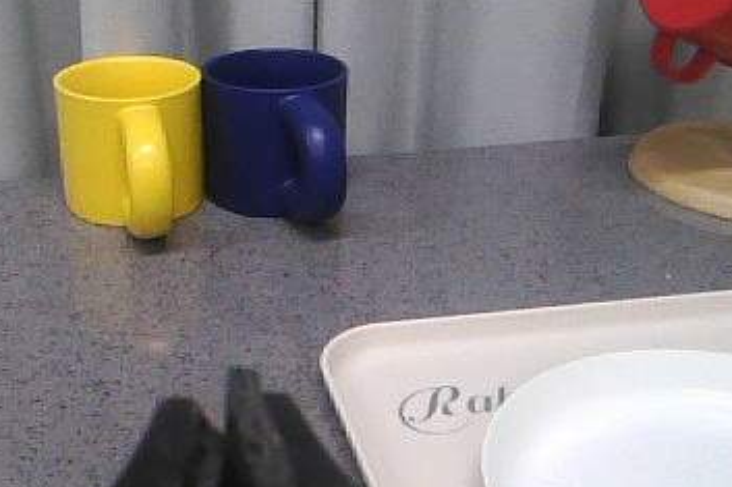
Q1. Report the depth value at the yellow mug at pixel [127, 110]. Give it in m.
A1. 0.567 metres

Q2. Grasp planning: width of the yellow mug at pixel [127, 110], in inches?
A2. 3.3 inches

